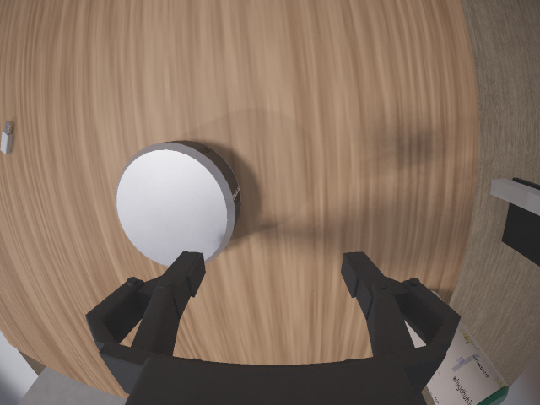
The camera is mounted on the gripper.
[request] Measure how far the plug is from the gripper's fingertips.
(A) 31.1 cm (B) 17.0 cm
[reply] (A)
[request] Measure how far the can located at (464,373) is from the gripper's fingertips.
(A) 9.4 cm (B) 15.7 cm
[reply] (B)
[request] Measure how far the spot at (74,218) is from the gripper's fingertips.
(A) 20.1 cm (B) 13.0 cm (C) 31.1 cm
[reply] (A)
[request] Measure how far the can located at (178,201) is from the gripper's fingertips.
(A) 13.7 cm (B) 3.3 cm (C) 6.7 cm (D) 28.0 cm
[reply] (C)
